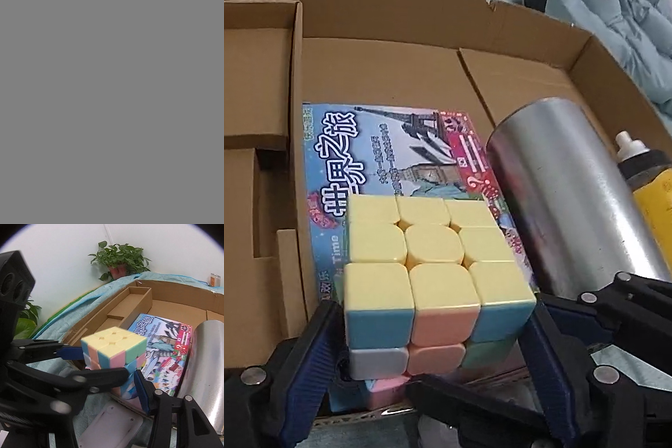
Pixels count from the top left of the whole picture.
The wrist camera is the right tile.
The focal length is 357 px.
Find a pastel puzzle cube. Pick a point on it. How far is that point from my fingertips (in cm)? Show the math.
Where the fingertips would meet: pixel (430, 304), depth ≈ 13.1 cm
Pastel puzzle cube: pixel (431, 273), depth ≈ 10.3 cm
Forward = object depth − fingertip depth = 10.3 − 13.1 = -2.8 cm
Right of the fingertips ≈ 0.0 cm
Down from the fingertips ≈ -1.7 cm
Total distance = √(forward² + right² + down²) = √((-2.8)² + 0.0² + (-1.7)²) = 3.3 cm
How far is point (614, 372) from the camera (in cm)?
7.5
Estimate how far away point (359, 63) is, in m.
0.331
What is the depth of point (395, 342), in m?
0.098
